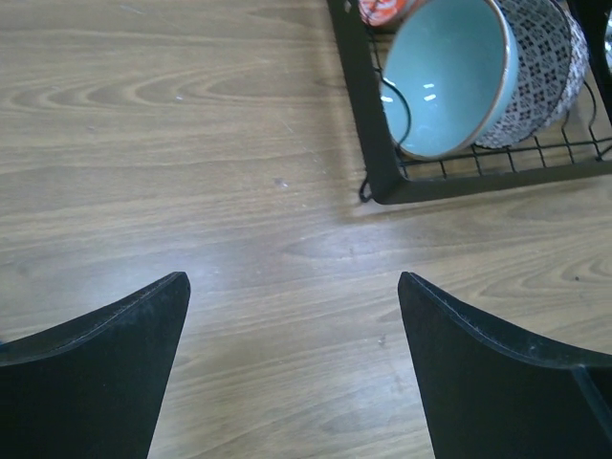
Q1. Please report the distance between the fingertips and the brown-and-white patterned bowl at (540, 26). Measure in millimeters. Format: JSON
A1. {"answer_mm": 262}

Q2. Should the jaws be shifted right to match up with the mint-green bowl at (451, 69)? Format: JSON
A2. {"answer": true}

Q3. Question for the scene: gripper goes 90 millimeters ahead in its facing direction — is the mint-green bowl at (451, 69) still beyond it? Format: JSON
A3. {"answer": true}

